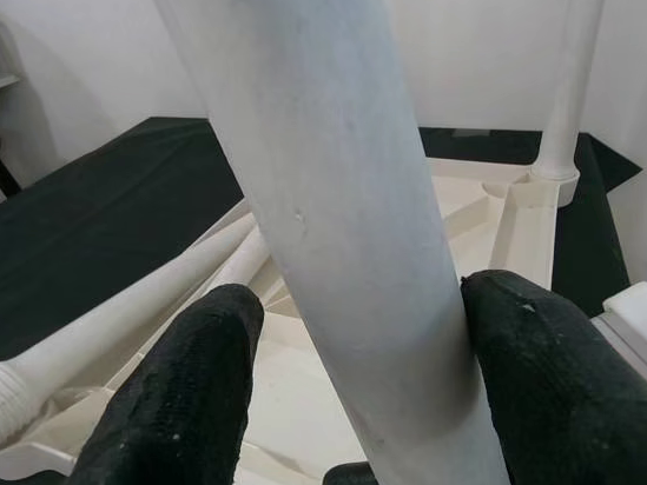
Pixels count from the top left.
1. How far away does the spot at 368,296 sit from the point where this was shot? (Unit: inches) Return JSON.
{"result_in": 3.2}
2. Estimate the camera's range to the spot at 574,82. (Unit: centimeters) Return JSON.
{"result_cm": 54.7}
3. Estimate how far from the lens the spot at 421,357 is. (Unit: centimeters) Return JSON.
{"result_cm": 8.6}
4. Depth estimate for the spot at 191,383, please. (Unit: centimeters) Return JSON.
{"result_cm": 7.1}
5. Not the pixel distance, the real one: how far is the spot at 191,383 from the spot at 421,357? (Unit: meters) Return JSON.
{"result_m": 0.040}
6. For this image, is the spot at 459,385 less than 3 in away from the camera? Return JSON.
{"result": false}
